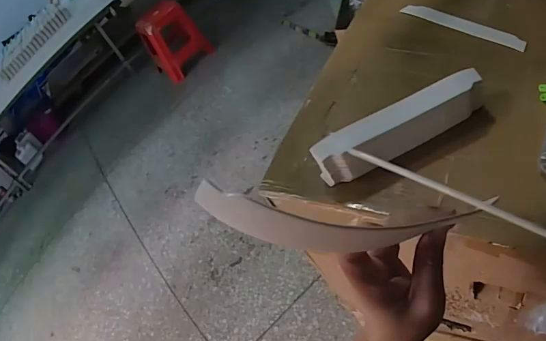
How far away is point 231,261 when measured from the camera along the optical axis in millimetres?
1705

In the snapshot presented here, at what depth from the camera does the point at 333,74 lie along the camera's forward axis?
0.67 m

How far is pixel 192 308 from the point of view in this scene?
1651 mm

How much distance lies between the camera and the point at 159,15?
7.810 ft

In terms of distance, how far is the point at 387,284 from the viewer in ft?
0.95

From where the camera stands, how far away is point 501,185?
0.46 metres

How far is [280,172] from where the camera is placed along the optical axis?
585mm
